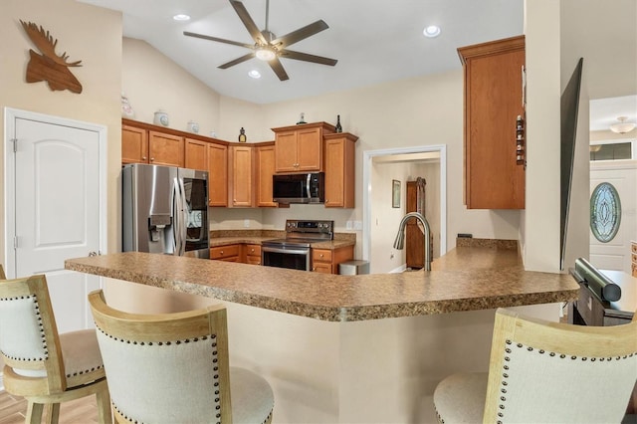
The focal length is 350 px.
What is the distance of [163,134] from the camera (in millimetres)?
4113

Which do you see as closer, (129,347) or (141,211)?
(129,347)

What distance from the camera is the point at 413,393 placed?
125 cm

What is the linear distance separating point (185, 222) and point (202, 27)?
211cm

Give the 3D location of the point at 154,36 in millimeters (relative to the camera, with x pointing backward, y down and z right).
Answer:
(-4023, -2013, -1876)

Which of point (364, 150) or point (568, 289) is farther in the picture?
point (364, 150)

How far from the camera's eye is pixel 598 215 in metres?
4.26

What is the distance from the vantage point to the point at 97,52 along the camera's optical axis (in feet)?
10.6

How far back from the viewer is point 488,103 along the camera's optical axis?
2.37 meters

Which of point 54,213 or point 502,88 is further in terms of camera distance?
point 54,213

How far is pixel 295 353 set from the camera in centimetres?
121

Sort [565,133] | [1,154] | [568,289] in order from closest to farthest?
[568,289] < [565,133] < [1,154]

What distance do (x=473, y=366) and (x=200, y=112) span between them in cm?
471

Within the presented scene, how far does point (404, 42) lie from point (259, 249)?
3.02m

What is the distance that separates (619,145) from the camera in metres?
4.22

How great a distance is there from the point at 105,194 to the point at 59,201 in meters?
0.38

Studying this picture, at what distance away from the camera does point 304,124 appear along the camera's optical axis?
15.0 ft

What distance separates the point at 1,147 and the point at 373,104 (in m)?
3.75

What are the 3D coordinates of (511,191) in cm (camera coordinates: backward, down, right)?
(-229, -13, 126)

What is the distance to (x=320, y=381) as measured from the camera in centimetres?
115

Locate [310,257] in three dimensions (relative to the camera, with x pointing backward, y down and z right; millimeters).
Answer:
(-4273, 551, -103)

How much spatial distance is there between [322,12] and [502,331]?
130 inches

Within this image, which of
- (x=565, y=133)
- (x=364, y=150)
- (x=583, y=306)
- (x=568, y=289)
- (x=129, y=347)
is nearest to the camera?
(x=129, y=347)
